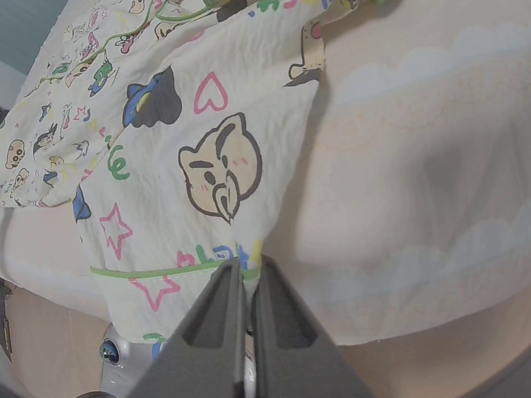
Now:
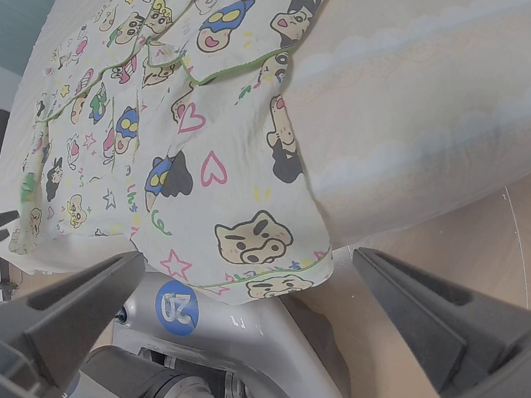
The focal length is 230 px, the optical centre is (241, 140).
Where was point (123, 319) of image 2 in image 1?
[114, 359]
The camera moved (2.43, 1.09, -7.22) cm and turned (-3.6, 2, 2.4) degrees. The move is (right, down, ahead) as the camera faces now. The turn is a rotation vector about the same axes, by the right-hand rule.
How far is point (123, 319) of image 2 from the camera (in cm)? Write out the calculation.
Match in image 1: (114, 359)
Lens distortion: too large to triangulate
Depth: about 35.1 cm
